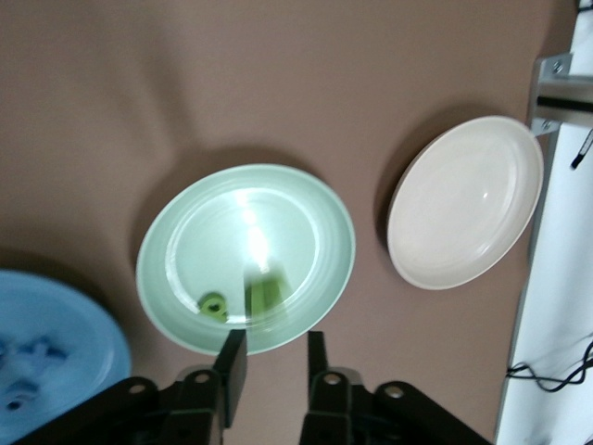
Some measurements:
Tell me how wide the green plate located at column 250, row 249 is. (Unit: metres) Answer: Probably around 0.195 metres.
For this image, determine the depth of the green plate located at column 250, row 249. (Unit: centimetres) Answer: Its depth is about 34.1 centimetres.
